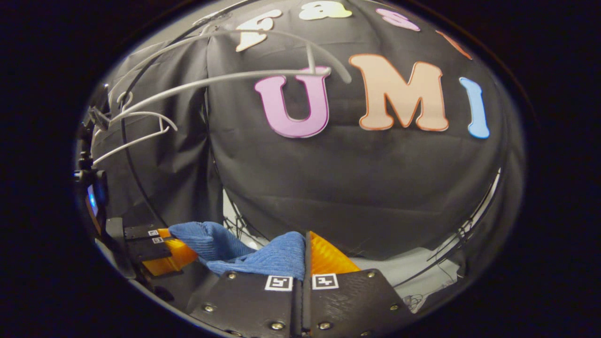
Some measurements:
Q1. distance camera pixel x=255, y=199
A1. 76.1 cm.

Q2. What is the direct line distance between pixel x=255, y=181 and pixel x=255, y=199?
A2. 12.6 cm.

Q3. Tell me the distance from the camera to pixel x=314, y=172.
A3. 58.2 cm.

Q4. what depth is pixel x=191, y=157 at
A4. 57.2 cm.

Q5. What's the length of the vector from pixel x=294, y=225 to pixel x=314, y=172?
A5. 37.8 cm.

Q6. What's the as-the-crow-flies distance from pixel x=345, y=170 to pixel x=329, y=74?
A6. 38.8 cm.

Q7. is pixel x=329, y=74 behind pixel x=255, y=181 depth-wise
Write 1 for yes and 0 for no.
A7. 0

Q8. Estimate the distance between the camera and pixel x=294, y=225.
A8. 76.3 cm.

